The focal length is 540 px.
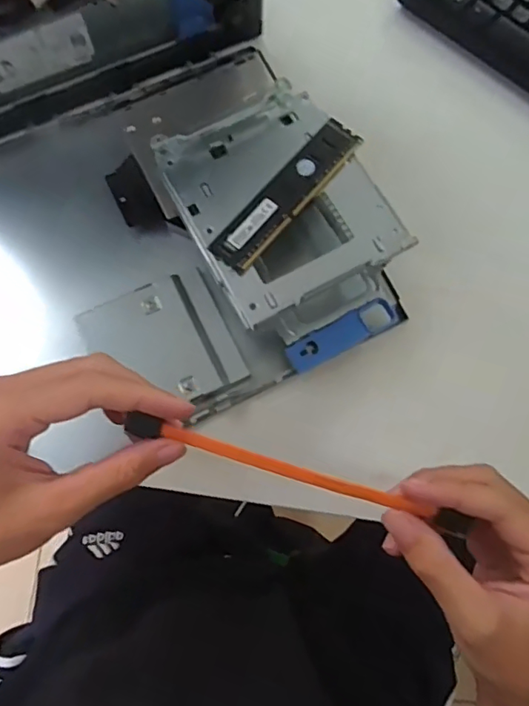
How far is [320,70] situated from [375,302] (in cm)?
24.9

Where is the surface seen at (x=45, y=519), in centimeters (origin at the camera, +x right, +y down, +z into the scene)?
(-10.1, 7.7, 24.9)

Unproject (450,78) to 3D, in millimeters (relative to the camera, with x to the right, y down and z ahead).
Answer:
(167, -245, 482)

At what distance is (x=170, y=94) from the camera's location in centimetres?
43.4

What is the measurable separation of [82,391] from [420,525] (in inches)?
7.00

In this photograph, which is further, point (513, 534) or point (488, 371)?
point (488, 371)

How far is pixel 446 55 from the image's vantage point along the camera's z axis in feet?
1.560

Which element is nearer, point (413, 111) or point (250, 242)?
point (250, 242)

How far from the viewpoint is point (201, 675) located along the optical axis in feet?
1.203

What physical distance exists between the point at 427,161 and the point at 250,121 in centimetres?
20.9

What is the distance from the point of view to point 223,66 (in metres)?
0.439

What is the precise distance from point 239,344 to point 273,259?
7.3 centimetres

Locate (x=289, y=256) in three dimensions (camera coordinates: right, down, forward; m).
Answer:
(0.019, -0.074, 0.415)

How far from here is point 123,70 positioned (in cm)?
43.7

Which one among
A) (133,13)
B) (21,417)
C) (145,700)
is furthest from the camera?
(133,13)

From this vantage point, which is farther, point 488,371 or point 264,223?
point 488,371

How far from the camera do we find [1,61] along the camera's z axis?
0.390 m

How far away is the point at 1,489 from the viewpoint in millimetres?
242

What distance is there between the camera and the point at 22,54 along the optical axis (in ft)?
1.284

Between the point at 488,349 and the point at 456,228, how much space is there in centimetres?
12.6

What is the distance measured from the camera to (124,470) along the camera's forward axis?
0.846 ft

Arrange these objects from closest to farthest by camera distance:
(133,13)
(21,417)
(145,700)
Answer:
(21,417)
(145,700)
(133,13)

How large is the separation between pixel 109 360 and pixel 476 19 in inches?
16.39
